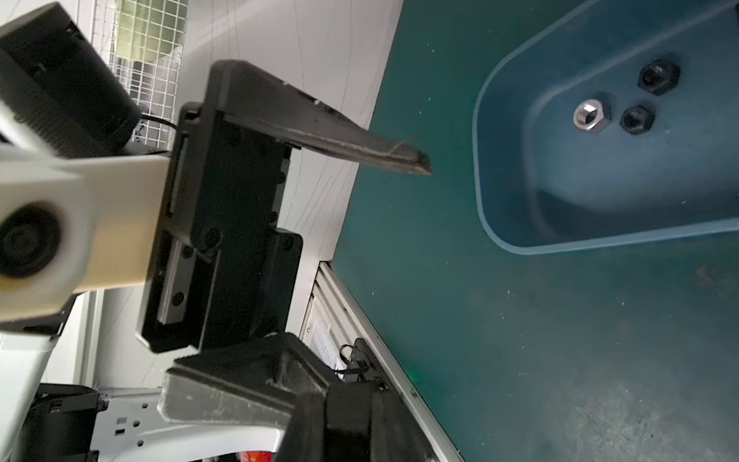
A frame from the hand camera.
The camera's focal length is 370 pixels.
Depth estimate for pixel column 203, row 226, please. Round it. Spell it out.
Five inches
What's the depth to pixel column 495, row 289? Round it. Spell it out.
Fifteen inches
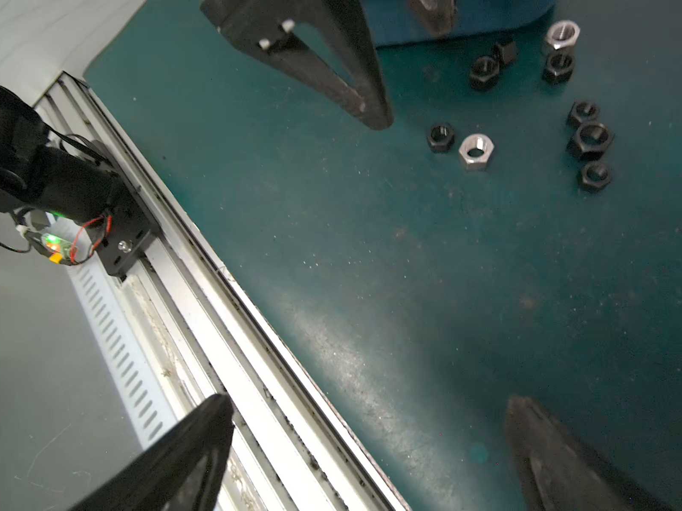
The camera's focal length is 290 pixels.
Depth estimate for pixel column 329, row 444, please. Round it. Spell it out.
Eight inches
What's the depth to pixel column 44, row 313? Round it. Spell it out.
Fourteen inches
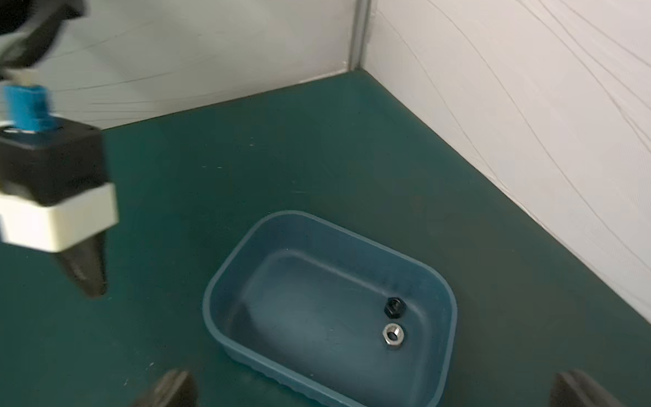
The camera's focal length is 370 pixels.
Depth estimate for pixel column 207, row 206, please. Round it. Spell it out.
Twenty-two inches
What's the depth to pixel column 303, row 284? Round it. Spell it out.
Nineteen inches
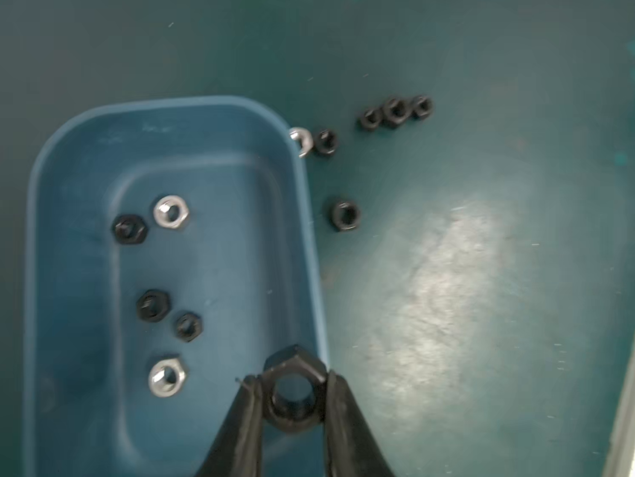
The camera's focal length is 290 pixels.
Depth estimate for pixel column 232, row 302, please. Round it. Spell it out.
Nine inches
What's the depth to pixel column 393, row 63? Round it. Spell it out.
Ten inches
